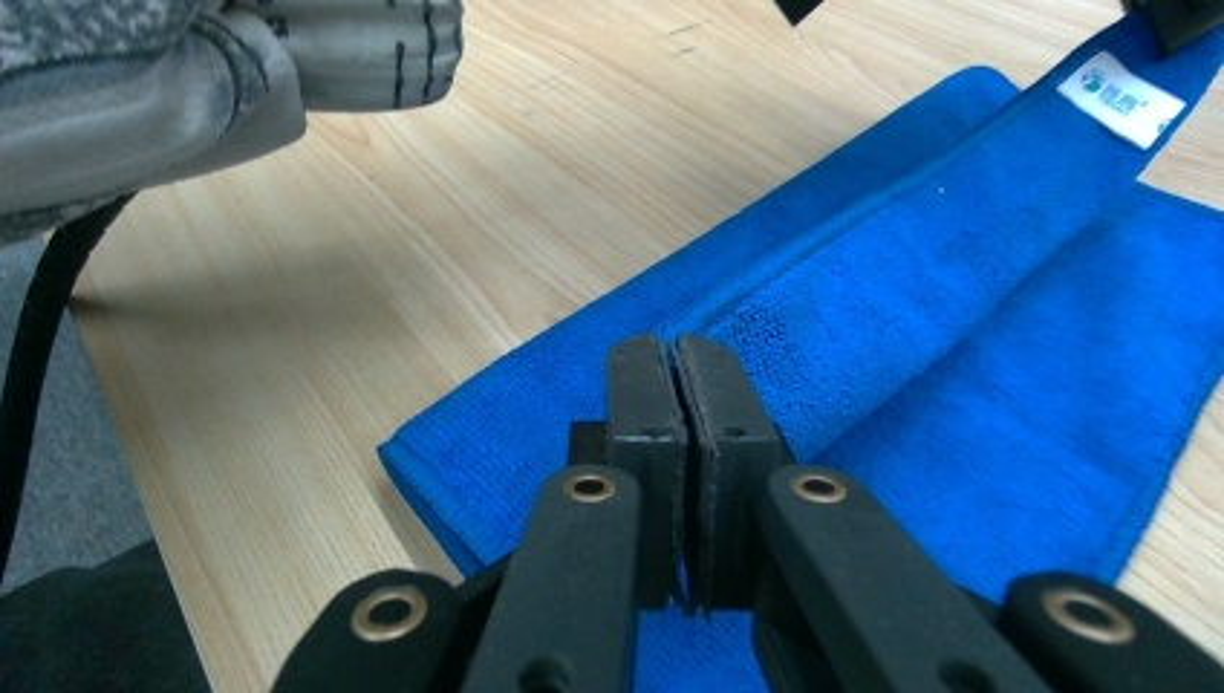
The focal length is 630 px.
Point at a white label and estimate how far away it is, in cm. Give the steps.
Position in the image: (1121, 96)
Edges: (1076, 70), (1165, 128)
Size in pixels = sqrt((1165 - 1076)^2 + (128 - 70)^2) = 106 px
Actual size ≈ 3.4 cm
Depth = focal length * actual size / size in pixels = 630 * 3.4 / 106 = 20.2 cm
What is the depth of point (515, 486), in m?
0.170
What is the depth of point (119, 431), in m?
0.191
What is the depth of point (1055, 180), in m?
0.200
